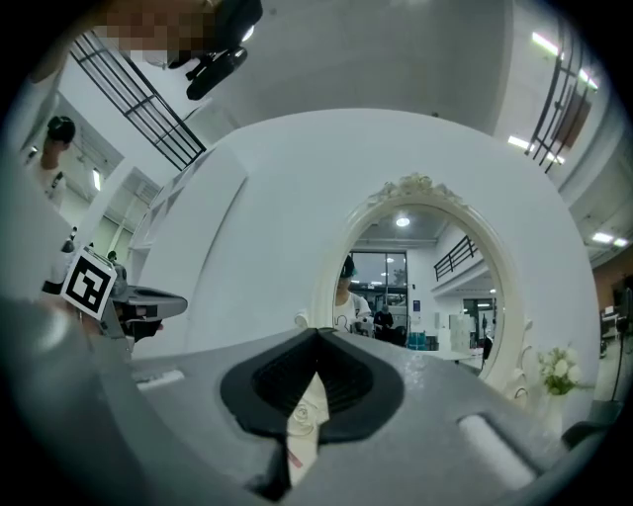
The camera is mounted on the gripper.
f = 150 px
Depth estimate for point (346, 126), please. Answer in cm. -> 81.0
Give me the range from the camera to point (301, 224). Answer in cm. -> 53.0
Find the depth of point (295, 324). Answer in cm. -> 38.3
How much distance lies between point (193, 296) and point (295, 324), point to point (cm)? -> 52.4
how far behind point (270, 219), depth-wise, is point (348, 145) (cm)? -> 9.3
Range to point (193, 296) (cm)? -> 54.2
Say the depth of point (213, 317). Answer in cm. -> 47.2
